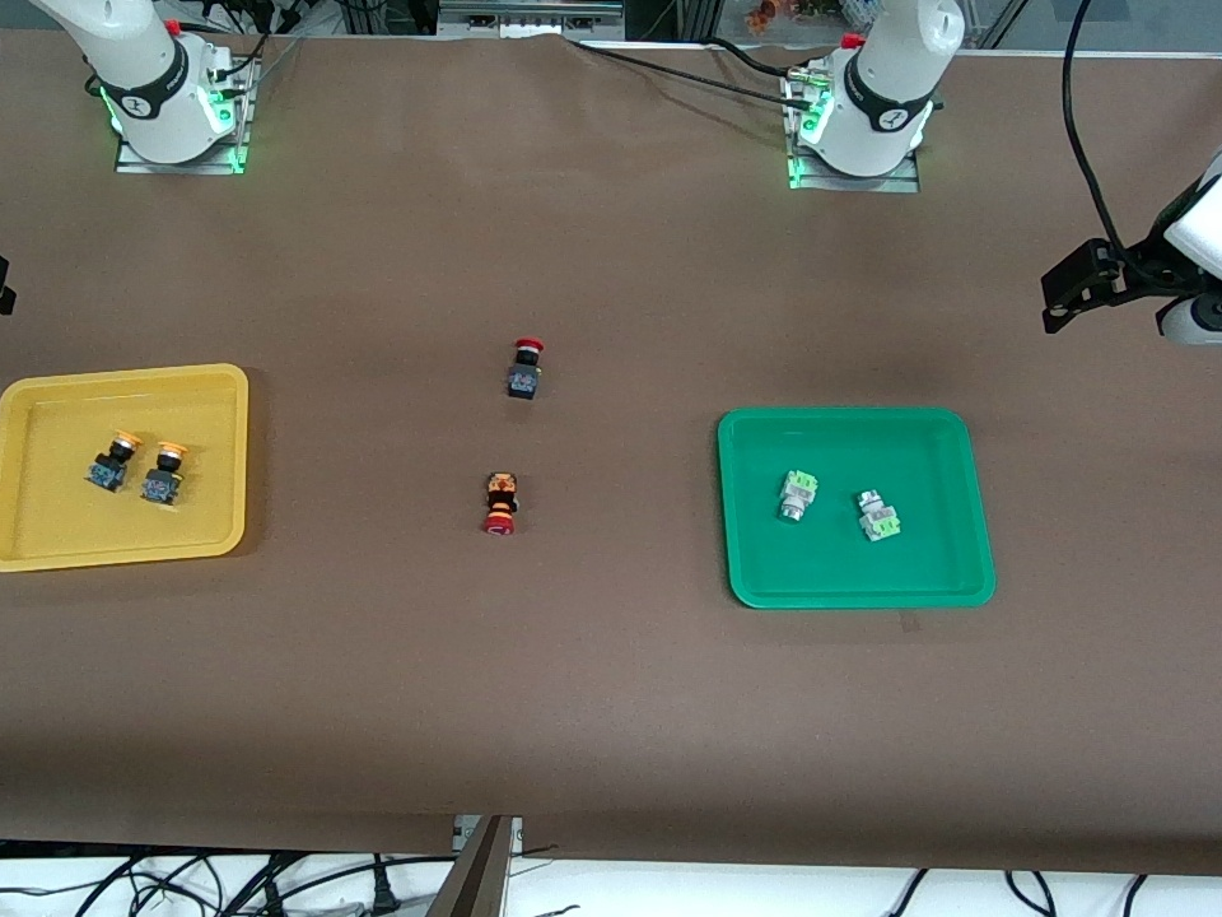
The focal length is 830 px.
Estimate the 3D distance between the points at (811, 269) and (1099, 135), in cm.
53.4
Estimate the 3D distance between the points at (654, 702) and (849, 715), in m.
0.235
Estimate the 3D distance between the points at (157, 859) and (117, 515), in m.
0.421
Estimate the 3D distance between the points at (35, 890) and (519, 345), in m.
0.877
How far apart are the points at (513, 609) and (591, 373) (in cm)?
34.1
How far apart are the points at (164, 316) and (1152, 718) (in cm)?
137.6
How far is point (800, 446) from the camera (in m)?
1.108
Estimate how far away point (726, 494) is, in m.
1.068
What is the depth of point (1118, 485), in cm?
109.7
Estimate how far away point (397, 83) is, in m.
1.294
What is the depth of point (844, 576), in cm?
105.4
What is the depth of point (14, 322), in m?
1.173
